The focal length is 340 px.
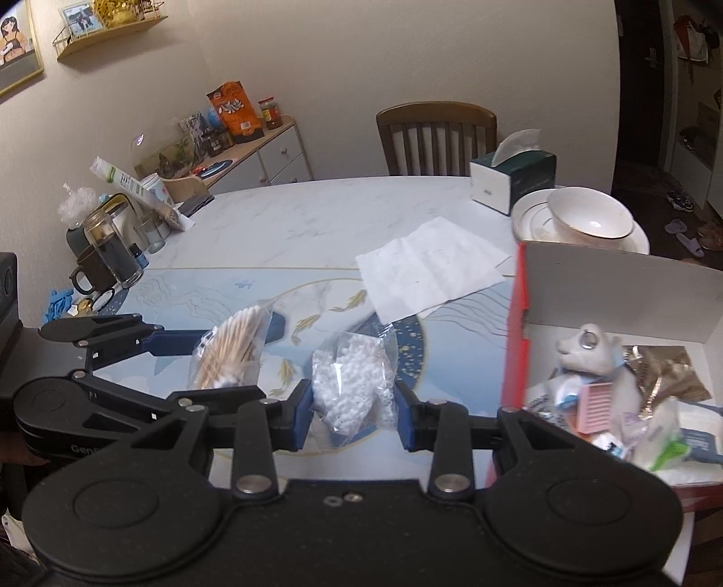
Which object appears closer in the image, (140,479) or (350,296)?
(140,479)

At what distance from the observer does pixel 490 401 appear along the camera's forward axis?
0.290 metres

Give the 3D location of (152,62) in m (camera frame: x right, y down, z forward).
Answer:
(-0.771, -0.934, 0.842)

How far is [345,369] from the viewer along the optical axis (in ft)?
0.466

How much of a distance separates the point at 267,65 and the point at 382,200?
39.39 inches

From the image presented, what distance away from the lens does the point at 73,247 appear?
67.3 cm

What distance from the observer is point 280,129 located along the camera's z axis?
3.875ft

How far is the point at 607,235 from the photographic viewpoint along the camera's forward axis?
1.043 ft

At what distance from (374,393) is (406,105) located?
3.945 ft

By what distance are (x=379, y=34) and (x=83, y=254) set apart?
115.5 cm

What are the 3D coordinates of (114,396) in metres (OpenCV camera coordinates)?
(-0.108, 0.039, 0.119)

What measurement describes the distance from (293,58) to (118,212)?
0.907m

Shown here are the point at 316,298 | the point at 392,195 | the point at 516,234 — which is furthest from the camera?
the point at 392,195

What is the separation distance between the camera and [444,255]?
0.447 meters

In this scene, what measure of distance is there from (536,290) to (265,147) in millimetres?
1099

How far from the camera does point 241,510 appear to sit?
49 millimetres

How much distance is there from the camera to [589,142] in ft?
2.996

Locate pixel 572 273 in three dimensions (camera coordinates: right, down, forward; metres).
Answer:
(0.207, -0.033, 0.272)

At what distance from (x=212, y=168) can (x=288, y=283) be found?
30.42 inches

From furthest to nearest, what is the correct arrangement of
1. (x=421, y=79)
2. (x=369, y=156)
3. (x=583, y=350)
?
(x=369, y=156) → (x=421, y=79) → (x=583, y=350)

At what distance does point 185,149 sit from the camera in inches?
40.11

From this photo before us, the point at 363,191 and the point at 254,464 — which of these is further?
the point at 363,191

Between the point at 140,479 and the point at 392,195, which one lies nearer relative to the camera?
the point at 140,479
